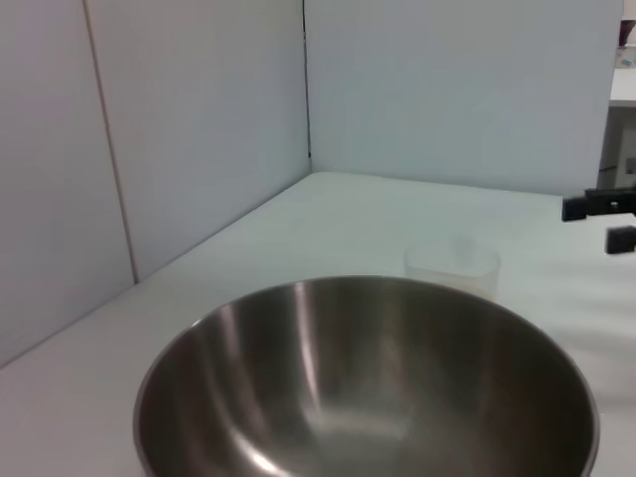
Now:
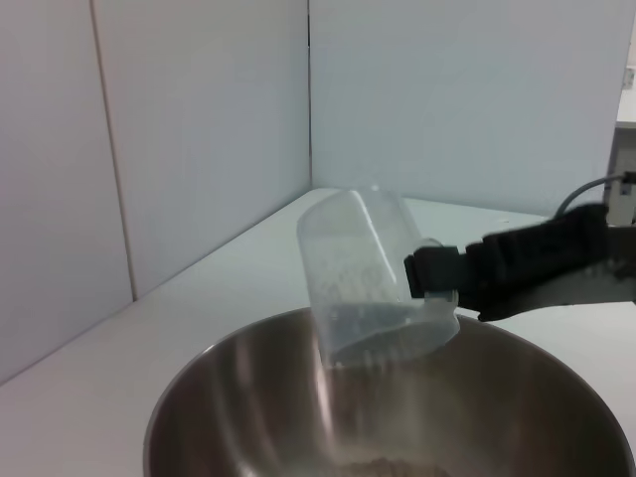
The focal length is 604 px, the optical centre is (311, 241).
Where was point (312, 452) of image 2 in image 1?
[300, 418]
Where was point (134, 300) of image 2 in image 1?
[136, 283]
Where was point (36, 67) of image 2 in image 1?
[31, 59]
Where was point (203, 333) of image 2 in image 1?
[201, 312]
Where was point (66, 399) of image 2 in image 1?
[70, 376]
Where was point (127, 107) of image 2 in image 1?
[122, 97]
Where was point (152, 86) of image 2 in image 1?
[146, 76]
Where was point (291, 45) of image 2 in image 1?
[285, 31]
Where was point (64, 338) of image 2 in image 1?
[68, 319]
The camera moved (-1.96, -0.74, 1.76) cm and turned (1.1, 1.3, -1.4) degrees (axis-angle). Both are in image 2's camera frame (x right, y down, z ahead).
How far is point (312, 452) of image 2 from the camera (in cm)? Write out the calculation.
Same point in image 1: (300, 418)
Lens distortion: small
Without the rotation = (300, 418) rotated by (-1.1, -1.3, 1.4) degrees = (282, 430)
Parallax in x = 282 - 312 = -30 px
Pixels from centre = 282 - 311 = -29 px
Depth = (focal length × move right - pixels from centre × move ahead) / parallax = (604 × (-1.96) - (-29) × 1.76) / (-30) = (-1183.84 - (-51.04)) / (-30) = -1132.8 / (-30) = 37.8 cm
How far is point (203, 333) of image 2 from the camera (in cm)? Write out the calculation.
Same point in image 1: (201, 312)
Lens distortion: small
Without the rotation = (201, 312) rotated by (-1.1, -1.3, 1.4) degrees = (185, 321)
Parallax in x = 185 - 203 = -18 px
Pixels from centre = 185 - 311 = -126 px
Depth = (focal length × move right - pixels from centre × move ahead) / parallax = (604 × (-1.96) - (-126) × 1.76) / (-18) = (-1183.84 - (-221.76)) / (-18) = -962.08 / (-18) = 53.4 cm
